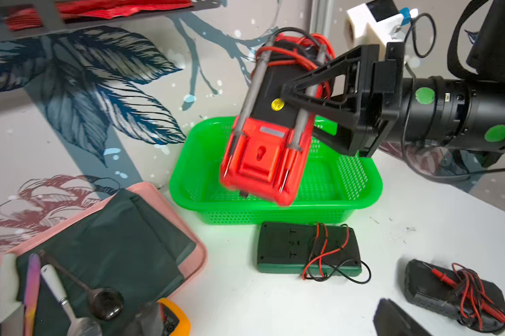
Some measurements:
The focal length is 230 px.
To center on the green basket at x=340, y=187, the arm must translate right.
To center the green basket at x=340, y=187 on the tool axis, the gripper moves 16.0 cm right and 14.7 cm down.
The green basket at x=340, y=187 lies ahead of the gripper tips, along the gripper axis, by 37.9 cm.
